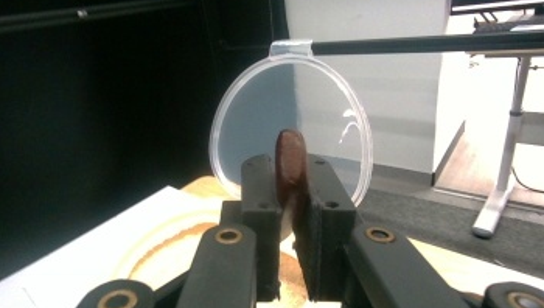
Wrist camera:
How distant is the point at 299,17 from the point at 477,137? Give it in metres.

1.42 meters

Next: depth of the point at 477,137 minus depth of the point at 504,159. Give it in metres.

0.67 meters

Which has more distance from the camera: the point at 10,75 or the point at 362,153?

the point at 10,75

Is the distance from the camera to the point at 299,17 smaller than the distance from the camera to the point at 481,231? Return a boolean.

false

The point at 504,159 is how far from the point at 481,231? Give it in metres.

0.39 meters

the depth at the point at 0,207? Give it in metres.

0.98 meters

